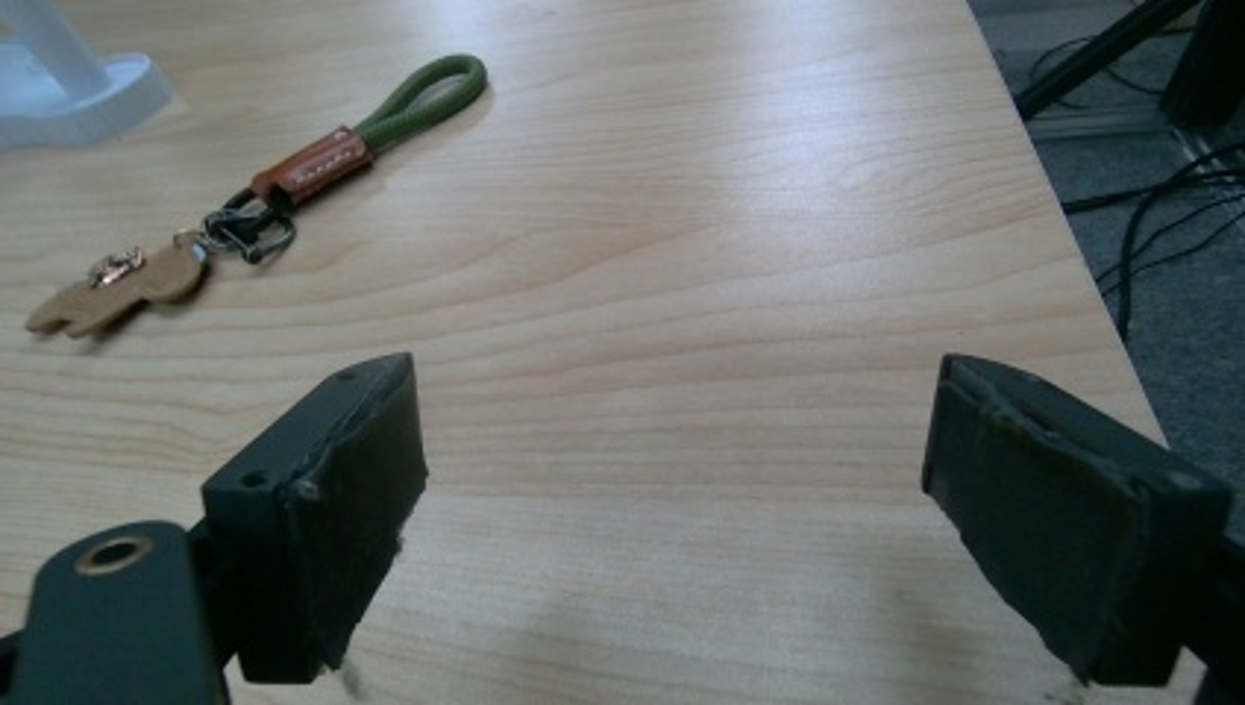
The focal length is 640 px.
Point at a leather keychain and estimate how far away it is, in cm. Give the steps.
Position in the image: (248, 227)
Endpoints: (64, 332), (485, 79)
Span in the image = sqrt((485 - 64)^2 + (332 - 79)^2) = 491 px
Physical span: about 16.5 cm
Distance from the camera = focal length * physical span / span in the image = 640 * 16.5 / 491 = 21.5 cm
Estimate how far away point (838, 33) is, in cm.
23.8
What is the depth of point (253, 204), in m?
0.233
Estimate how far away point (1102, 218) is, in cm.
107.1
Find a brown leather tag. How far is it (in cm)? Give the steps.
Position in the image: (336, 154)
Endpoints: (263, 197), (360, 142)
Span in the image = sqrt((360 - 263)^2 + (197 - 142)^2) = 112 px
Physical span: about 3.8 cm
Distance from the camera = focal length * physical span / span in the image = 640 * 3.8 / 112 = 21.7 cm
